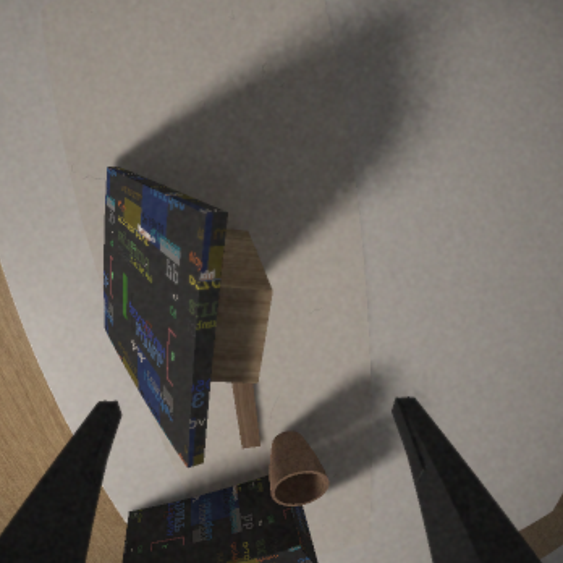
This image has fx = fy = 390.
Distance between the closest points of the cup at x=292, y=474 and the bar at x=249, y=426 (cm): 1.1 cm
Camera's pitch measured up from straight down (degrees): 24°
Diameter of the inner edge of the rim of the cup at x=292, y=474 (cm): 4.6 cm
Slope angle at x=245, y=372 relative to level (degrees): 0°
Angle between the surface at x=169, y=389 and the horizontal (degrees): 62°
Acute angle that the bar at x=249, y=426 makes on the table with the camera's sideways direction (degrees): 86°
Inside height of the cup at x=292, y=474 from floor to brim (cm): 5.6 cm
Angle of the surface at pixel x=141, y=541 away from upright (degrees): 0°
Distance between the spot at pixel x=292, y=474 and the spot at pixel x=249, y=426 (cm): 6.7 cm
